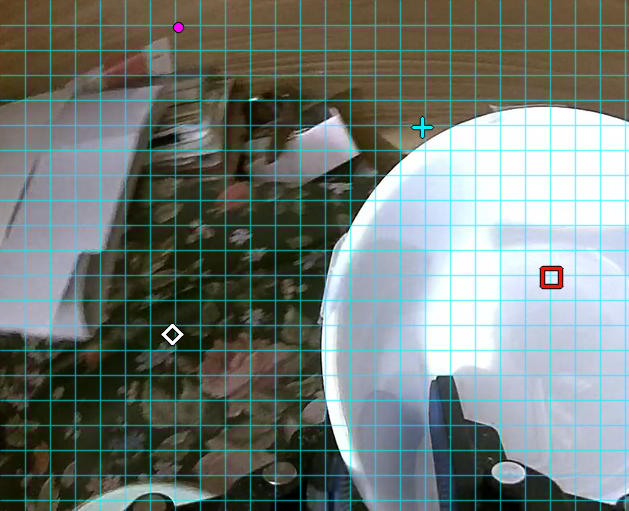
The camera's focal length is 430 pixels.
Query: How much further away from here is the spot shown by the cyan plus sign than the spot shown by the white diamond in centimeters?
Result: My estimate is 6.9 centimetres.
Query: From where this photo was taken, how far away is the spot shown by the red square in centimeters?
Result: Around 13.4 centimetres.
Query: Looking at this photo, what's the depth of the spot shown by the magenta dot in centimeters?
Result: About 27.9 centimetres from the camera.
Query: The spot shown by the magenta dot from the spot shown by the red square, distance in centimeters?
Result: Looks like 29.6 centimetres.
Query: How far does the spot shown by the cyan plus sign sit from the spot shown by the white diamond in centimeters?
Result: About 26.4 centimetres, straight-line.
